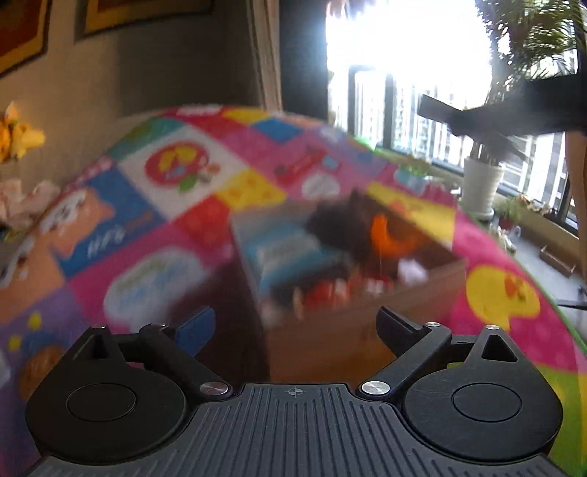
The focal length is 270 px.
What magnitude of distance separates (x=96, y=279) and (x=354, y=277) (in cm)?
31.5

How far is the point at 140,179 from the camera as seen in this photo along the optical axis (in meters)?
0.43

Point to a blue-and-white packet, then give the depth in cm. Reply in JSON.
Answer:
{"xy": [286, 253], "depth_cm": 27.1}

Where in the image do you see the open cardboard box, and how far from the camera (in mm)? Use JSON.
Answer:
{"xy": [341, 341], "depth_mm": 197}

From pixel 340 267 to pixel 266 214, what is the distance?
0.415 ft

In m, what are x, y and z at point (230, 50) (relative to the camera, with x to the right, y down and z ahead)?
(-0.282, -0.854, 0.977)

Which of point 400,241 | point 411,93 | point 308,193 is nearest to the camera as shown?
point 400,241

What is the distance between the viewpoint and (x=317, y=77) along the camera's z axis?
1.09 m

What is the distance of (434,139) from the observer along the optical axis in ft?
7.86

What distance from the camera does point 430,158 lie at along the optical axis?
92.60 inches

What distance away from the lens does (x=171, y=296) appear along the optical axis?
0.29m

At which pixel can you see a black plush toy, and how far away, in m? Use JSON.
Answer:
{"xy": [341, 228], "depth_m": 0.285}

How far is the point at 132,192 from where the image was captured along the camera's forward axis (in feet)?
1.33

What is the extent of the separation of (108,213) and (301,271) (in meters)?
0.33

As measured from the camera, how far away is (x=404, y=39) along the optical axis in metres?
2.06

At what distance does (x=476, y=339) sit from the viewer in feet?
0.26

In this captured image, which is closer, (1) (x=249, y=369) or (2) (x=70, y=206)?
(1) (x=249, y=369)

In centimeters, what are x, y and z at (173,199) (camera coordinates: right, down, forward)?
(-20.0, -7.2, 42.3)

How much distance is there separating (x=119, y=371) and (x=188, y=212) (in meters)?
0.39

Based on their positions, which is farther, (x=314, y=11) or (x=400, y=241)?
(x=314, y=11)
